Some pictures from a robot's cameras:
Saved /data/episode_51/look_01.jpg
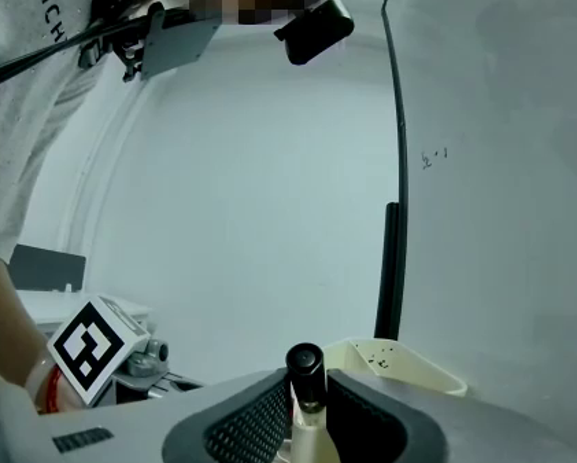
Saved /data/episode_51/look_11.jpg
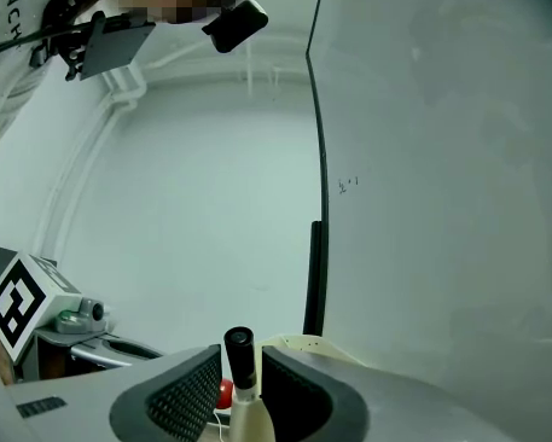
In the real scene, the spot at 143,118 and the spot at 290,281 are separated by 8.6 feet, point to point.
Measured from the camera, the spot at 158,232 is 4.5 feet away.
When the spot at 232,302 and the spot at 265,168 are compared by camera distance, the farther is the spot at 265,168.
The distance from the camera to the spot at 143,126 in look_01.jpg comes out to 6.2 feet.
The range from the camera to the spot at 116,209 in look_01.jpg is 5.5 feet.
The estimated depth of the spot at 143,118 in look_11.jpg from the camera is 6.1 feet.
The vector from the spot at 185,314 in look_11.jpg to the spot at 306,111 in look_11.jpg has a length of 8.1 feet.
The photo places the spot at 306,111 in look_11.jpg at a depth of 6.9 feet.
